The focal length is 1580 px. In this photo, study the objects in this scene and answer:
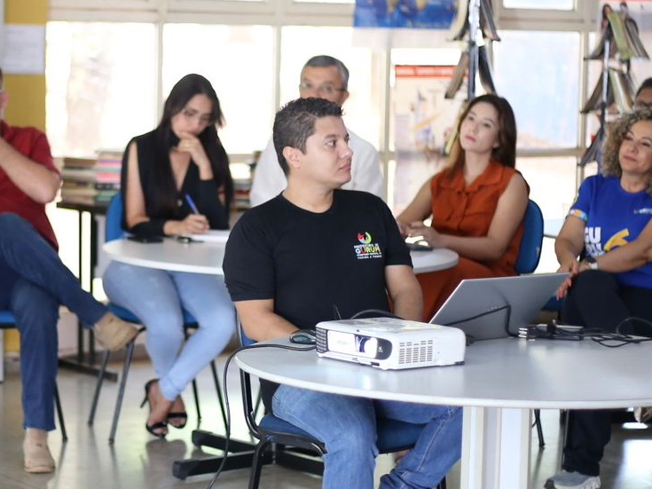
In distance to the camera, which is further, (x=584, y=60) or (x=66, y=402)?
(x=584, y=60)

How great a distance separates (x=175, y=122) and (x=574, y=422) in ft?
5.90

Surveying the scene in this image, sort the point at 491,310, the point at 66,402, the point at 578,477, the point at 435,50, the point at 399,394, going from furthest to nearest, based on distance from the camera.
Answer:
1. the point at 435,50
2. the point at 66,402
3. the point at 578,477
4. the point at 491,310
5. the point at 399,394

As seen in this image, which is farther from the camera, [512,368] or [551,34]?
[551,34]

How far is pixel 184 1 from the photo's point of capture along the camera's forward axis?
764 centimetres

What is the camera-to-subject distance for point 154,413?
5.72 meters

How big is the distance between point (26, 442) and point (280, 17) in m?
3.31

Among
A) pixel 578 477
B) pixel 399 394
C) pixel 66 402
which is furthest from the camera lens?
pixel 66 402

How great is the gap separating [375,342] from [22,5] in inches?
170

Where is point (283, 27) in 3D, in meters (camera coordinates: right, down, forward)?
(-0.21, -1.09, 7.92)

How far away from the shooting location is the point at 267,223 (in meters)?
3.91

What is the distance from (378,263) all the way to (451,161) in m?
1.94

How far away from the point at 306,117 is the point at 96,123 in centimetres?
373

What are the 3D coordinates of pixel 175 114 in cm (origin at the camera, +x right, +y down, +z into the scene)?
(-55, -47, 576)

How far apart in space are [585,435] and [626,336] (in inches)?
55.5

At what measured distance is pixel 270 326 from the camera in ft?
12.4

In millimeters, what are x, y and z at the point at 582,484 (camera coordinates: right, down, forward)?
(816, 764, 5108)

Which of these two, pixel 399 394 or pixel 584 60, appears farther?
pixel 584 60

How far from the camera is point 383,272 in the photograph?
3.98 meters

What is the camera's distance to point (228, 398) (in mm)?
6033

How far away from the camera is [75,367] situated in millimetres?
7031

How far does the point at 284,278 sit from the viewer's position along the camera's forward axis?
3.89 meters

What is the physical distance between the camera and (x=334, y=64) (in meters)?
5.64
